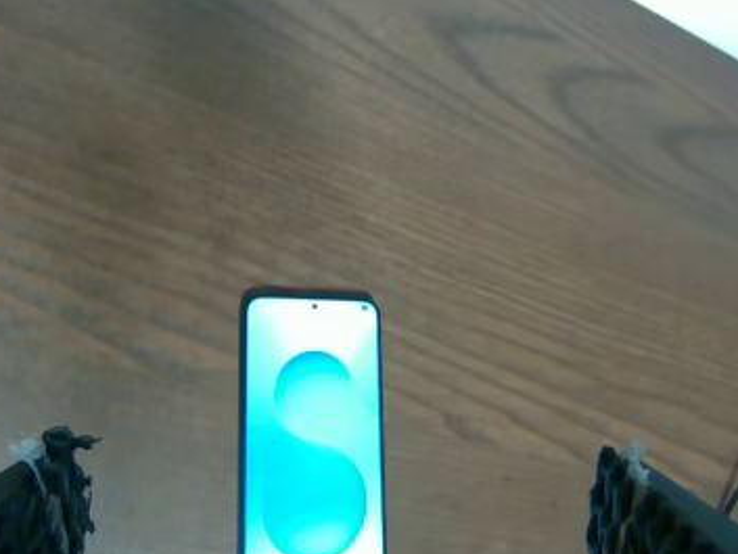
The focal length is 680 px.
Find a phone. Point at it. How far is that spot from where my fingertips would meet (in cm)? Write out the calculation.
Where the fingertips would meet: pixel (337, 496), depth ≈ 9.5 cm
Phone: pixel (312, 429), depth ≈ 33.7 cm
Forward = object depth - fingertip depth = 33.7 - 9.5 = 24.2 cm
Right of the fingertips ≈ -1.5 cm
Down from the fingertips ≈ 5.3 cm
Total distance = sqrt(forward^2 + right^2 + down^2) = sqrt(24.2^2 + (-1.5)^2 + 5.3^2) = 24.8 cm
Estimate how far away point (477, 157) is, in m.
0.42
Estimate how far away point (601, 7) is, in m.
0.50
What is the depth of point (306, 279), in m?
0.36
